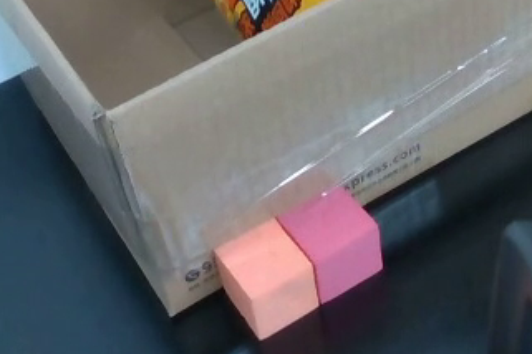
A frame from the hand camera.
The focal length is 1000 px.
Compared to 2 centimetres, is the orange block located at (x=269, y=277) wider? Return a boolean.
True
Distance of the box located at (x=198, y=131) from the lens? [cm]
Somewhere near 44.4 centimetres.
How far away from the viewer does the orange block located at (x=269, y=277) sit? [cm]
It's about 48.1 centimetres away.
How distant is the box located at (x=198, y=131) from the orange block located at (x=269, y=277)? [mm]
That's roughly 89 millimetres.
